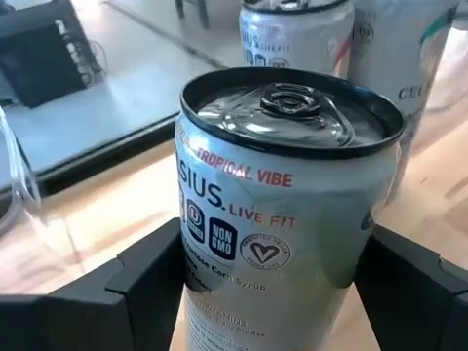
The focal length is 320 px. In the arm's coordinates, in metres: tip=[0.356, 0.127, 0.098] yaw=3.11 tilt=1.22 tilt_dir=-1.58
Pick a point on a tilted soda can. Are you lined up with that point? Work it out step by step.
Tilted soda can: pixel (286, 195)
Going straight down, the gripper lands at: (273, 233)
Offset right in the picture: about 0.001 m
Offset up in the picture: about -0.027 m (as if seen from straight overhead; perspective puts the point's pixel above the landing spot)
Picture right, in the arm's axes = (cos(yaw), sin(yaw)) = (cos(3.11), sin(3.11)) = (-1.000, 0.032)
Picture up, in the arm's axes = (-sin(yaw), cos(yaw)) = (-0.032, -1.000)
Move = offset right * picture right + offset up * picture up = 0.001 * (-1.000, 0.032) + (-0.027) * (-0.032, -1.000) = (0.000, 0.027) m
New position = tip + move = (0.356, 0.127) + (0.000, 0.027) = (0.356, 0.154) m
Distance to move = sqrt(0.000^2 + 0.027^2) = 0.027 m
Lined up (within 0.02 m)? 0.027 >= 0.02, so no
